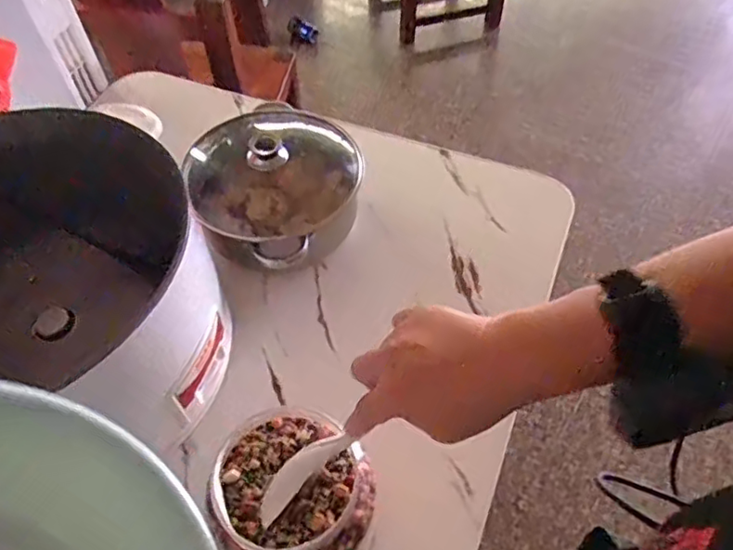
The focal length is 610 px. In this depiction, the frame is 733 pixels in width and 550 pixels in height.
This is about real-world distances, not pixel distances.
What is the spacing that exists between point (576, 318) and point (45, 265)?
0.571 m

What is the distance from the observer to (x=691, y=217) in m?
1.846

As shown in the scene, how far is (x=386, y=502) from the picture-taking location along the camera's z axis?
25.20 inches

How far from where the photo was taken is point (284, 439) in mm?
513

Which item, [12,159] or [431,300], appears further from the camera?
[431,300]

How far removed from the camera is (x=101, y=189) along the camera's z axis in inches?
26.21

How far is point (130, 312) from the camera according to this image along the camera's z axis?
2.272ft

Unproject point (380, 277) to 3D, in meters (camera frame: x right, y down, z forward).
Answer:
(0.019, 0.003, 0.795)

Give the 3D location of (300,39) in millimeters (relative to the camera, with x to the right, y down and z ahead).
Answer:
(-254, -900, 2318)

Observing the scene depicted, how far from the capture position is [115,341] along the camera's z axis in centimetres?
68.2

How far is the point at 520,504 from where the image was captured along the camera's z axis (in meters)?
1.289

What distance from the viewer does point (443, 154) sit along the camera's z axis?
93.8 centimetres

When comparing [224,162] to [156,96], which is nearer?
[224,162]

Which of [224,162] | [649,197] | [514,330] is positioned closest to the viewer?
[514,330]

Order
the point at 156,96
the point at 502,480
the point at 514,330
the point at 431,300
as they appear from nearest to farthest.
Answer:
the point at 514,330
the point at 431,300
the point at 156,96
the point at 502,480

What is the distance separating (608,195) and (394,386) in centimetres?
154.8

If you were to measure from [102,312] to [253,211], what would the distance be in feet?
0.745

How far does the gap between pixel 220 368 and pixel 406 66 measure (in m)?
1.951

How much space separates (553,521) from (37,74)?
1.269m

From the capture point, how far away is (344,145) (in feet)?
2.731

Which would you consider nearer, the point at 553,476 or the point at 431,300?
the point at 431,300

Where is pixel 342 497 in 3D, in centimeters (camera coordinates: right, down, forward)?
(-1.9, 17.7, 48.3)

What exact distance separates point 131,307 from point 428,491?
15.33 inches
